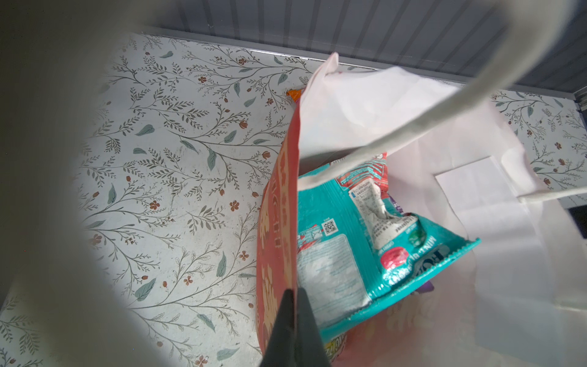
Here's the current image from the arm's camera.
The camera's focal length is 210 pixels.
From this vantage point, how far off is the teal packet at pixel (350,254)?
approximately 5.6 in
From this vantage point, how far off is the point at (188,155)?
approximately 14.5 in
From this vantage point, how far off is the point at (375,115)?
approximately 5.7 in
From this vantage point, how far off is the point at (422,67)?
approximately 20.5 in
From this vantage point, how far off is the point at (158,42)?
approximately 17.0 in
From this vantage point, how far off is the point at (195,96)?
approximately 15.9 in
